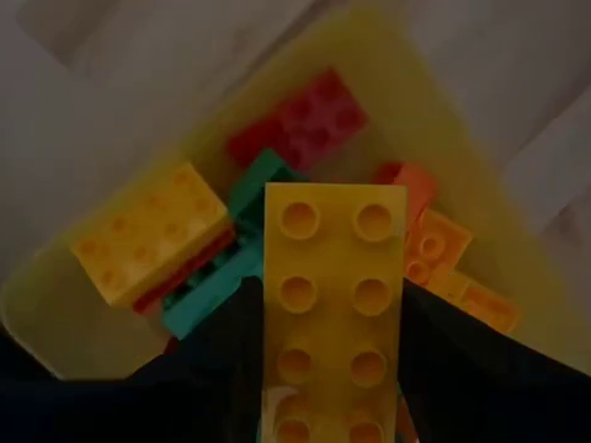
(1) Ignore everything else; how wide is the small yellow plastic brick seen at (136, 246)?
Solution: About 35 mm, judging by the image.
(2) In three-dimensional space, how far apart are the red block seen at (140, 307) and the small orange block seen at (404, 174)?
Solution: Around 141 mm, point to point.
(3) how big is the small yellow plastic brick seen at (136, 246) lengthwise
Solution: I make the small yellow plastic brick seen at (136, 246) about 64 mm.
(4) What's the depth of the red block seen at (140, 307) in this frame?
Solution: About 189 mm from the camera.
